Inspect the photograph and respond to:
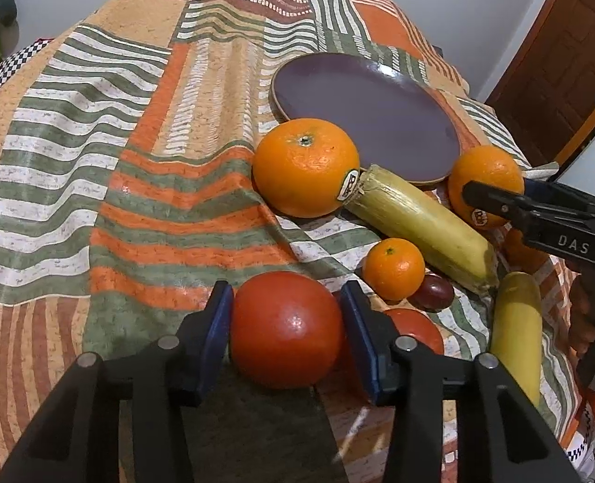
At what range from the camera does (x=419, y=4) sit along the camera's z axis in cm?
104.4

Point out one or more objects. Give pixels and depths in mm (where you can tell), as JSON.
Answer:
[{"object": "small mandarin", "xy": [392, 268], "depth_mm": 140}, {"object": "banana", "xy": [423, 227], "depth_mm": 162}, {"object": "wooden door", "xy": [577, 45]}, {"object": "red tomato", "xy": [285, 327], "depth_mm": 92}, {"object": "purple plate", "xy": [362, 114], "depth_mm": 253}, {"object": "dark red plum", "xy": [433, 293], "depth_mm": 150}]

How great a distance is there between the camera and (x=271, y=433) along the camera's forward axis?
101mm

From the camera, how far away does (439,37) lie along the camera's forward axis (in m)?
1.263

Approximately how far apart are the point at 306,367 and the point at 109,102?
242 mm

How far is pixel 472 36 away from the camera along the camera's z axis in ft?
4.123

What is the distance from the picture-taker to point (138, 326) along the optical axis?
4.13 inches

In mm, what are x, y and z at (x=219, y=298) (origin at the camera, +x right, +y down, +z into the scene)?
(-28, 21, 100)

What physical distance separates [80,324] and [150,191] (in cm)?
9.5

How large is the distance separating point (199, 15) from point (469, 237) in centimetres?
39.6

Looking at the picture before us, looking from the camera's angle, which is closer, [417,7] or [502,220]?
[502,220]

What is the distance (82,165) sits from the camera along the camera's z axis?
141 millimetres

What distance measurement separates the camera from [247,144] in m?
0.180

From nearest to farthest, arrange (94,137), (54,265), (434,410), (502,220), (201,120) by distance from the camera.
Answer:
(434,410) → (54,265) → (94,137) → (502,220) → (201,120)

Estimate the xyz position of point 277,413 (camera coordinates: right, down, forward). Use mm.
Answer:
(-8, 74, 107)

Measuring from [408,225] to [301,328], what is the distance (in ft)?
0.340

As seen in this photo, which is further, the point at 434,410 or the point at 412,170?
the point at 412,170

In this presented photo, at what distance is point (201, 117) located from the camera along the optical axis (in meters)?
0.211
